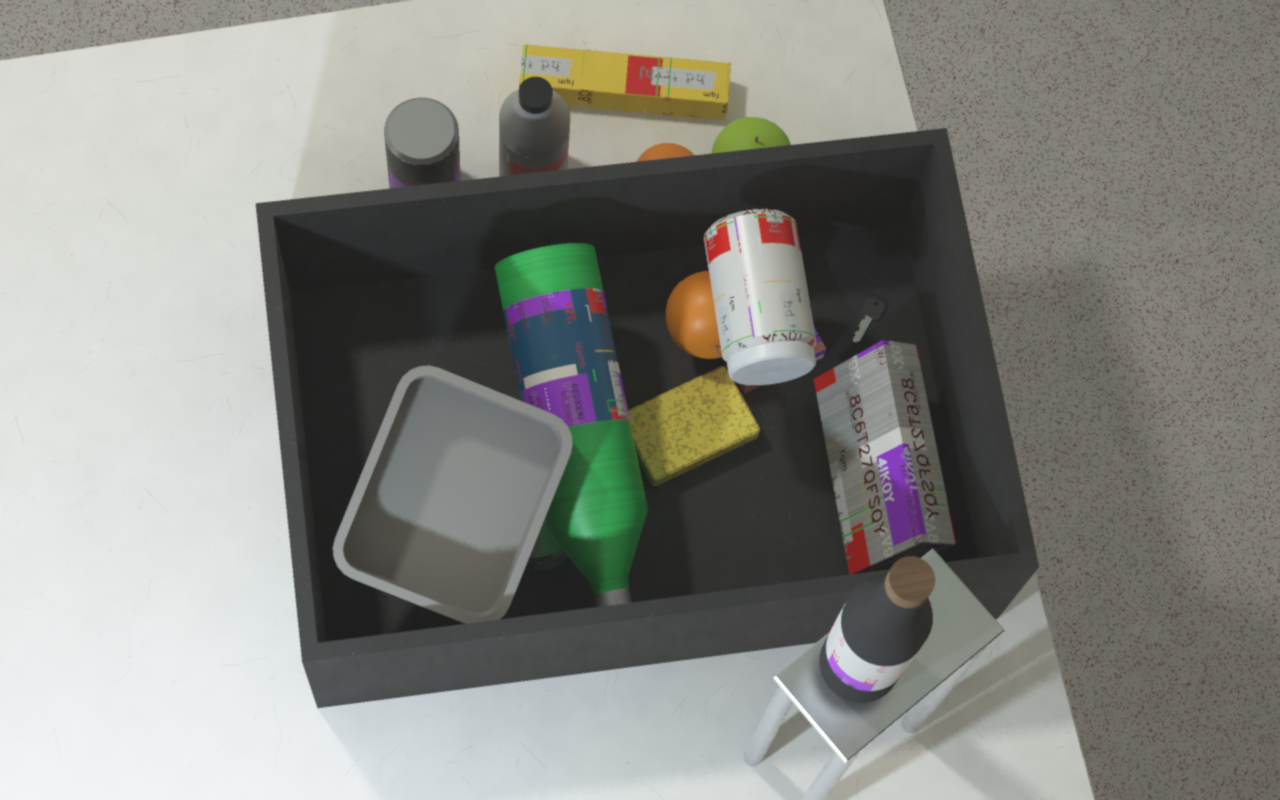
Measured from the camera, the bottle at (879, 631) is five feet away.
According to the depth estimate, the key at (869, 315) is seven feet from the camera.
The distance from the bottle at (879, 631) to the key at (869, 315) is two feet.
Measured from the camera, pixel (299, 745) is seven feet away.
